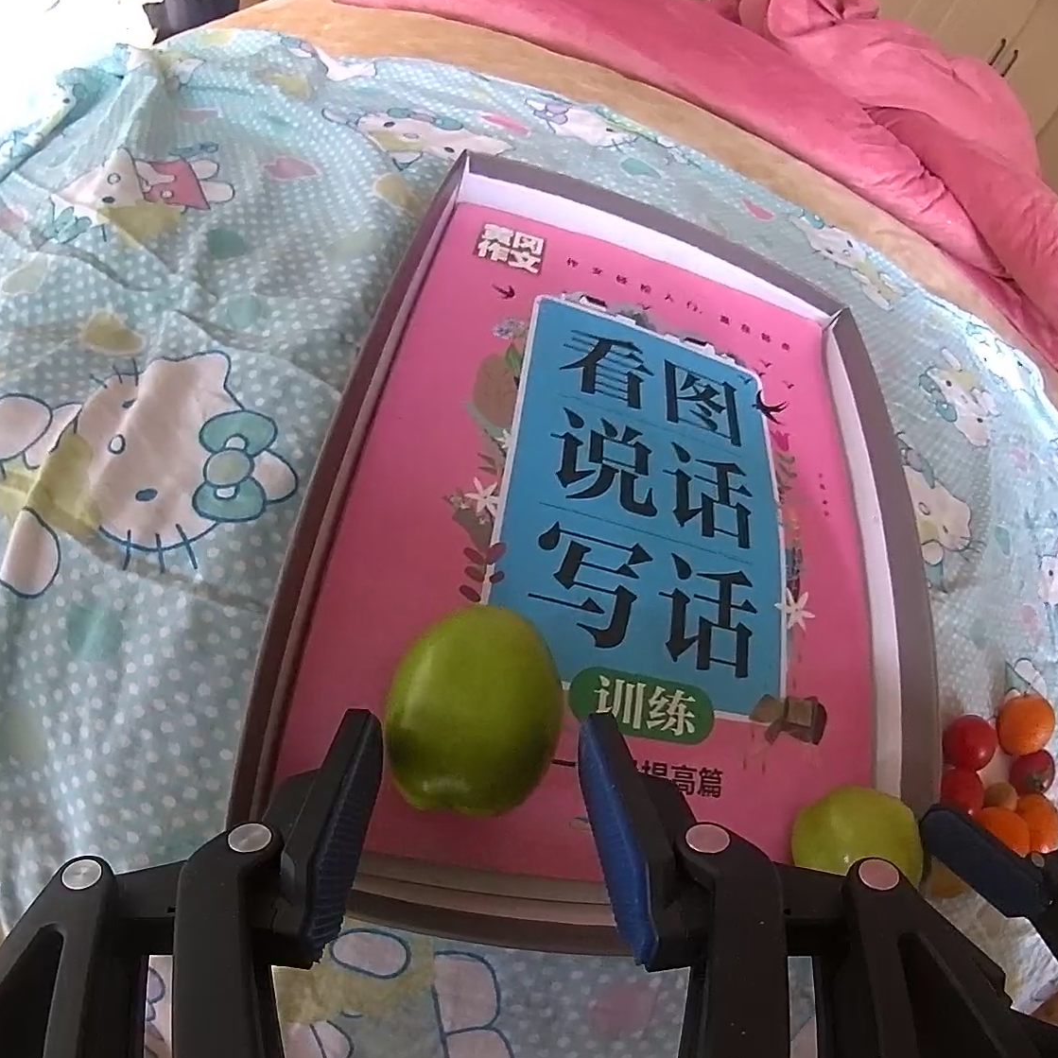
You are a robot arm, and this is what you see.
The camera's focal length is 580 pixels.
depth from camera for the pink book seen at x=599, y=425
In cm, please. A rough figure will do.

21 cm.

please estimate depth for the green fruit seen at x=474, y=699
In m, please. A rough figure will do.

0.13 m.

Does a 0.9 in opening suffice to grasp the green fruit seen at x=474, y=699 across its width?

No.

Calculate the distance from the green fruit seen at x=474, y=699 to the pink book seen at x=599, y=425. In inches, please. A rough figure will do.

5 in.

